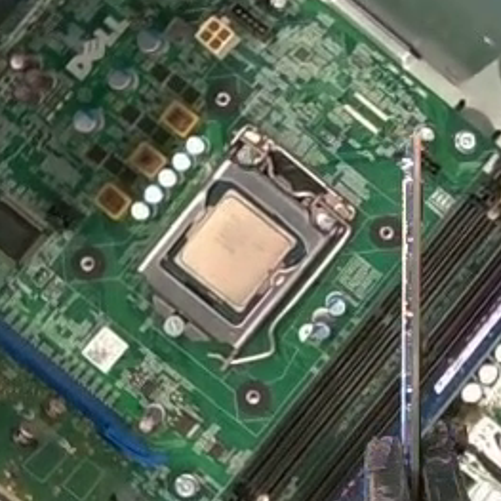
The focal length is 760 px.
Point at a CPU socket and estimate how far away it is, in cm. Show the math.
Pixel: (263, 227)
Edge pixels: (187, 326), (306, 168)
Span in pixels = √((306 − 187)² + (326 − 168)²) = 198 px
True span ≈ 6.9 cm
Depth = focal length × true span / span in pixels = 760 × 6.9 / 198 = 26.5 cm
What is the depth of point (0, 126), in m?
0.264
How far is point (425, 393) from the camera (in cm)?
25.5
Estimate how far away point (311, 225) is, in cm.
26.3
